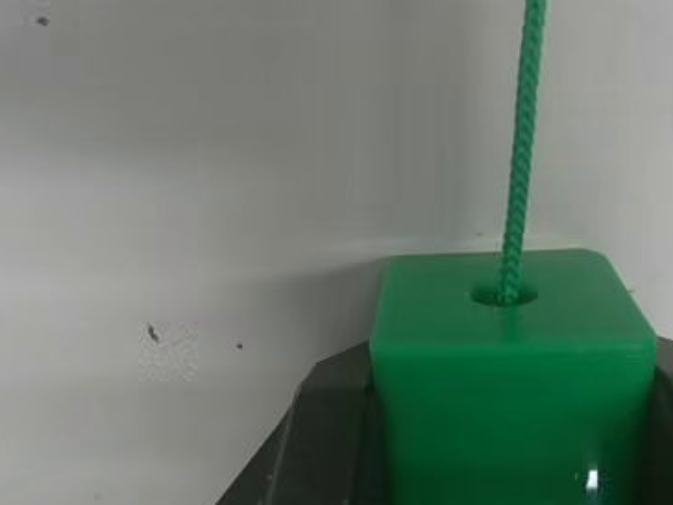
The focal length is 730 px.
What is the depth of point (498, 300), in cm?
8.4
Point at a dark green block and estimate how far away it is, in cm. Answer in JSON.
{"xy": [509, 406], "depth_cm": 7.5}
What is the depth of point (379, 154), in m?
0.092
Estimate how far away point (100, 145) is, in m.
0.091
